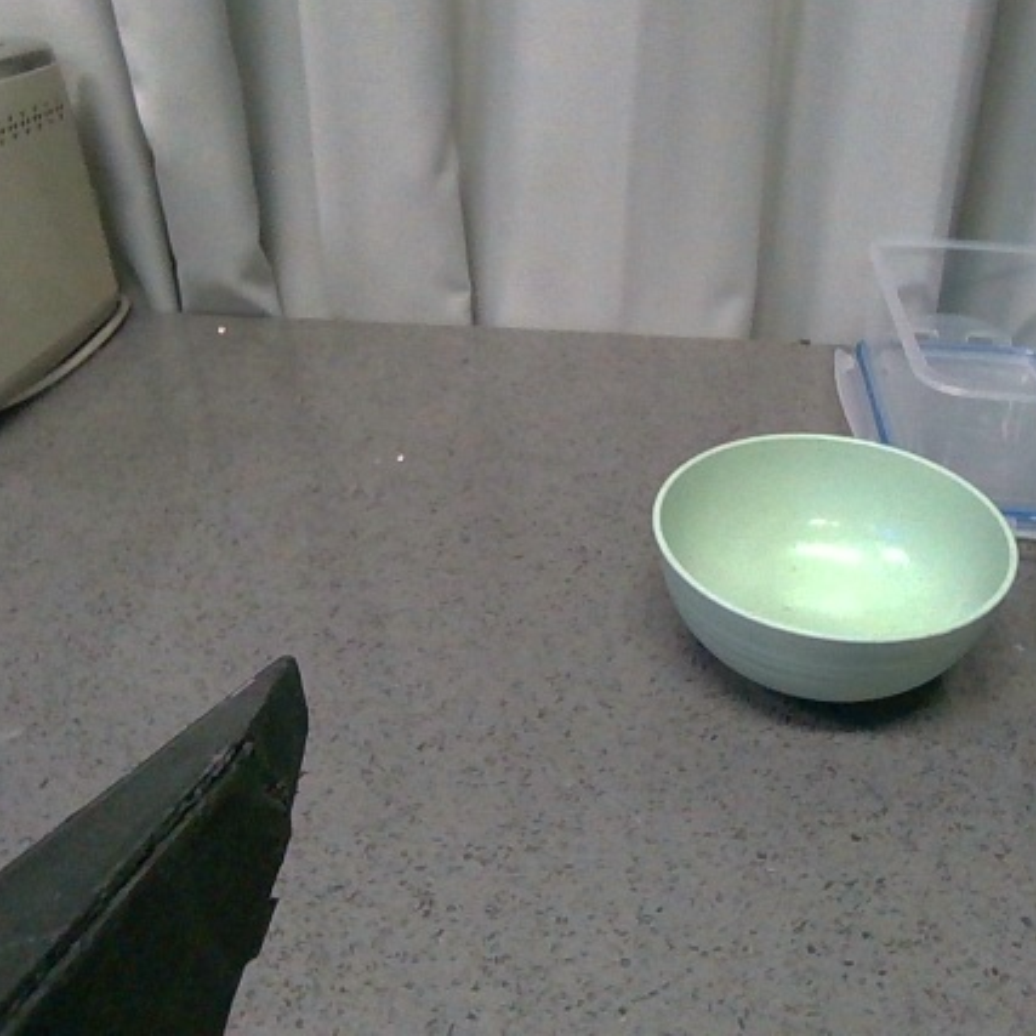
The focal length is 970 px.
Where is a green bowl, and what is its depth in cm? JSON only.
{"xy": [840, 568], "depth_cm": 42.2}
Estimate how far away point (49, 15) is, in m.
0.603
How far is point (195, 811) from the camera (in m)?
0.077
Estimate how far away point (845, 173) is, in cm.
61.8
